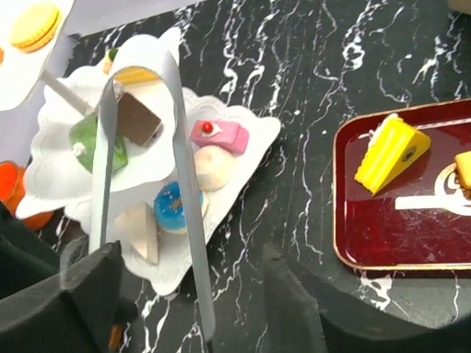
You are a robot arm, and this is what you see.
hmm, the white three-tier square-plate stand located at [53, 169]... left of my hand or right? left
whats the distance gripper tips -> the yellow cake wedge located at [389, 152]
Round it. 30 cm
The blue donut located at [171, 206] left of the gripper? yes
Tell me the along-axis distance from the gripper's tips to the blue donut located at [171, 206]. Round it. 23 cm
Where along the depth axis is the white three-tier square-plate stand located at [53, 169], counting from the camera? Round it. 44 cm
